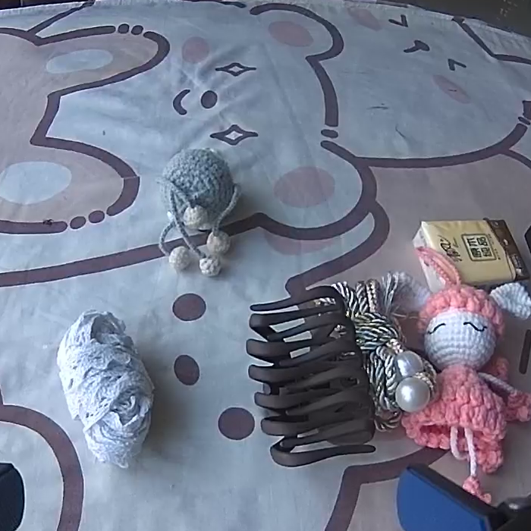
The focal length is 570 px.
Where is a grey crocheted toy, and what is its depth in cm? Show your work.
Location: (197, 189)
Edges: (197, 260), (200, 148)
Apparent span = sqrt((200 - 197)**2 + (260 - 148)**2) = 112 px
Actual span ~ 7.6 cm
Depth = focal length * actual span / apparent span = 570 * 7.6 / 112 = 38.7 cm
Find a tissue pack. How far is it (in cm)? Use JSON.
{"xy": [470, 246], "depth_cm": 36.9}
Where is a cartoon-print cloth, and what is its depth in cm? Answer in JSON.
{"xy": [76, 103], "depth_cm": 47.0}
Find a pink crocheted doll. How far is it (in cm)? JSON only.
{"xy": [462, 359], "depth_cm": 31.8}
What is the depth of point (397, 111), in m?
0.47
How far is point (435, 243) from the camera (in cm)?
37.0
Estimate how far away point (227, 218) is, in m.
0.40
